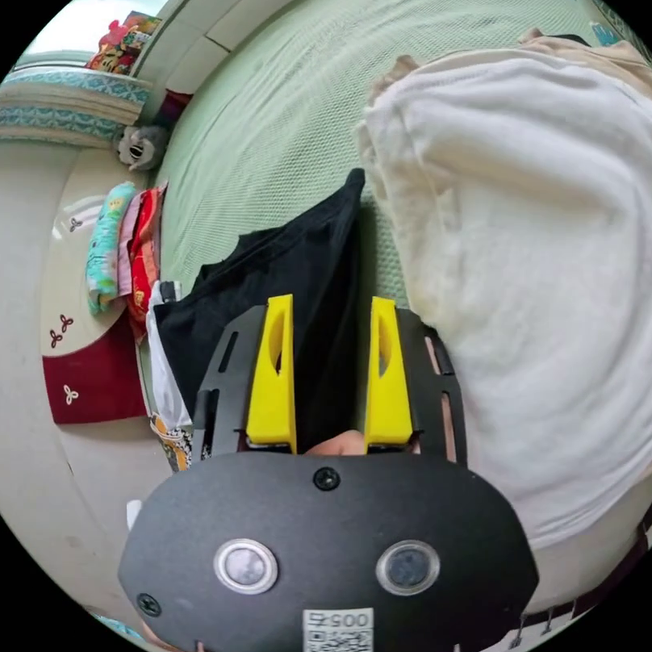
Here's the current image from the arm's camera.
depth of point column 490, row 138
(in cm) 7.5cm or so.
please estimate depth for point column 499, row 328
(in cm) About 11.0cm from the camera.
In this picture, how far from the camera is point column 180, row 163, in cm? Roughly 78.7cm.
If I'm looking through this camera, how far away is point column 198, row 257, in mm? The camera is 581mm from point column 198, row 257.
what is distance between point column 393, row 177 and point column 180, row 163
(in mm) Roughly 1217mm.
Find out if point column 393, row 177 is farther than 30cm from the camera no
